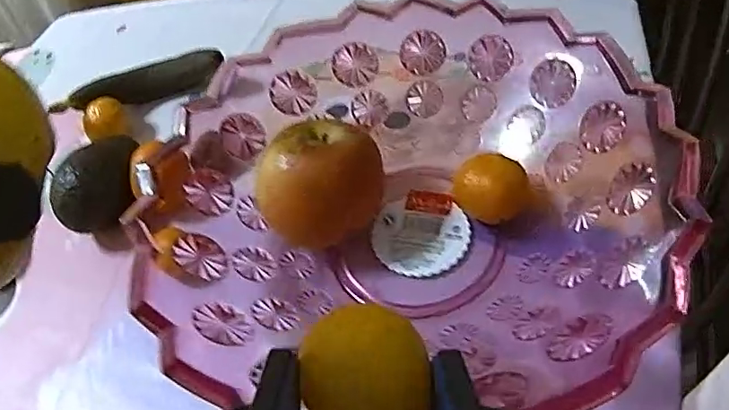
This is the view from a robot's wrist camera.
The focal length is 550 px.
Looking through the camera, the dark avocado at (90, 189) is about 32 centimeters away.
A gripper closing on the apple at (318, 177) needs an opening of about 7 centimeters.
